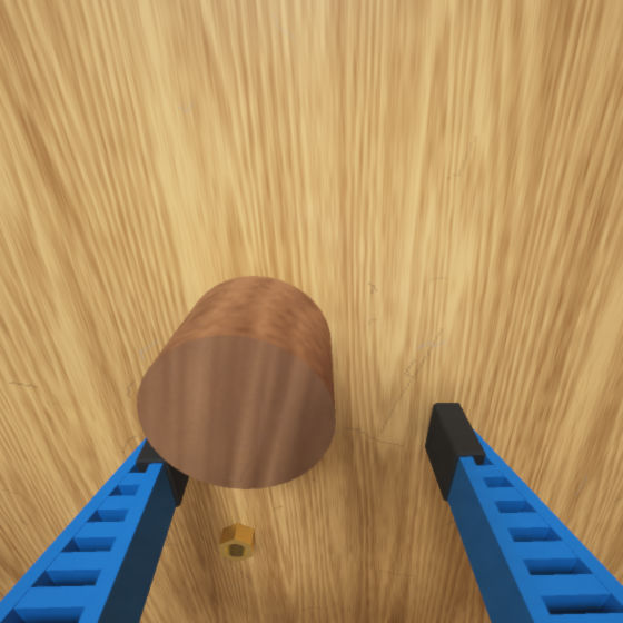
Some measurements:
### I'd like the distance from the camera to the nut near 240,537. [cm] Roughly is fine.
14

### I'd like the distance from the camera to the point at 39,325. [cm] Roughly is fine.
11

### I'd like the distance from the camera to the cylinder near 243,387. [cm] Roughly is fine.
8

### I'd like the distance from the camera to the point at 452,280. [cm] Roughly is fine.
10

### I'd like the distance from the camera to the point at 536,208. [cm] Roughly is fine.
9

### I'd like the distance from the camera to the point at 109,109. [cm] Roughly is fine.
8

